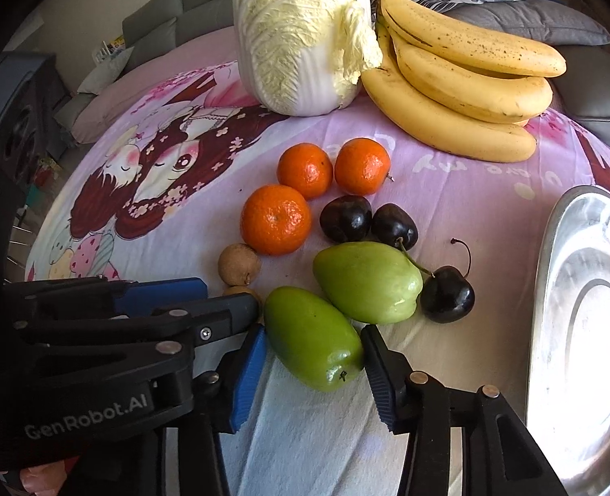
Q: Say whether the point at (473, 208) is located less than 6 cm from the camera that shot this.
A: No
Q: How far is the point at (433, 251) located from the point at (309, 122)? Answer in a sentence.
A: My estimate is 15.3 cm.
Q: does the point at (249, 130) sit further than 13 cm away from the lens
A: Yes
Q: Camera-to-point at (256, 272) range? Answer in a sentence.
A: It's roughly 14.1 cm from the lens.
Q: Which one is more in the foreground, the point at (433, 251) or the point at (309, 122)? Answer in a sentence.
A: The point at (433, 251) is closest.
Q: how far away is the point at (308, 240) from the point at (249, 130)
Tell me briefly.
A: Roughly 14.2 cm.
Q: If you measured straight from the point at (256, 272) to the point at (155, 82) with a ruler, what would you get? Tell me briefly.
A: ~83.4 cm
